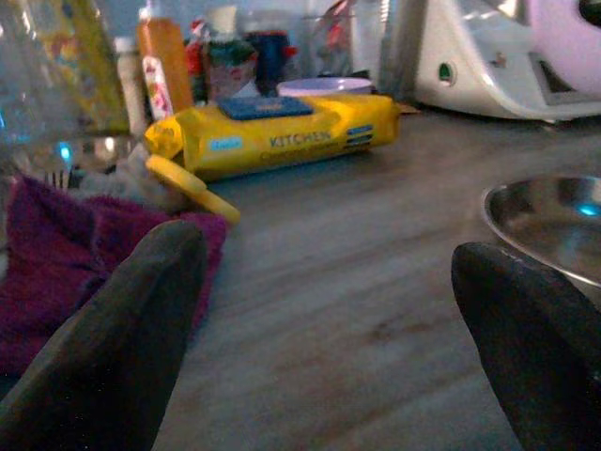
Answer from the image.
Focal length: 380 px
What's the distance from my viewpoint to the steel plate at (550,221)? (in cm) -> 25.4 centimeters.
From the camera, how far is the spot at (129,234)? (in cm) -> 22.1 centimeters.
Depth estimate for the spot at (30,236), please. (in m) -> 0.202 meters.
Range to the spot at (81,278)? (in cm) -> 18.8 centimeters.
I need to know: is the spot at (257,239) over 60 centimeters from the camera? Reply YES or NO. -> NO.
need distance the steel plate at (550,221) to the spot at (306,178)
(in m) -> 0.211 meters.
